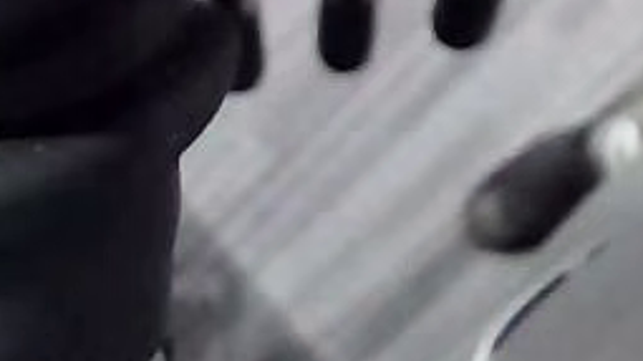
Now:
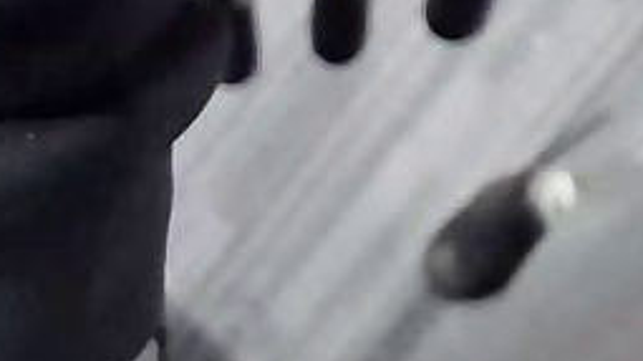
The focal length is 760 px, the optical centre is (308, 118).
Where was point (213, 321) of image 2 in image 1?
[240, 247]
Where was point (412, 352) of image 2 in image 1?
[442, 296]
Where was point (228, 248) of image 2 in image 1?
[266, 173]
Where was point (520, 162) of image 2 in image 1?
[583, 115]
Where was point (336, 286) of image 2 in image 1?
[373, 222]
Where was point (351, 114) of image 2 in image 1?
[410, 51]
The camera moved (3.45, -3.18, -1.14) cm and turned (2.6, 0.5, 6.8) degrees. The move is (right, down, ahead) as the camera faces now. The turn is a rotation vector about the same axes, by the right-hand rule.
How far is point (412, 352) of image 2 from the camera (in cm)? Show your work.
Same point in image 1: (442, 296)
Lens distortion: small
Corrected for the turn = (442, 296) rotated by (-2.6, -0.5, -6.8) degrees = (459, 315)
Disparity in x = 459 - 412 = 47 px
Pixels from centre = 459 - 308 = 151 px
Depth = (focal length · move right - pixels from centre · move ahead) / disparity = (760 · 3.45 - 151 · (-1.14)) / 47 = (2622 - (-172.14)) / 47 = 2794.14 / 47 = 59.4 cm
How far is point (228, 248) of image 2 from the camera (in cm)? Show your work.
Same point in image 1: (266, 173)
Lens distortion: small
Corrected for the turn = (266, 173) rotated by (-2.6, -0.5, -6.8) degrees = (268, 213)
Disparity in x = 268 - 228 = 40 px
Pixels from centre = 268 - 308 = -40 px
Depth = (focal length · move right - pixels from centre · move ahead) / disparity = (760 · 3.45 - (-40) · (-1.14)) / 40 = (2622 - 45.6) / 40 = 2576.4 / 40 = 64.4 cm
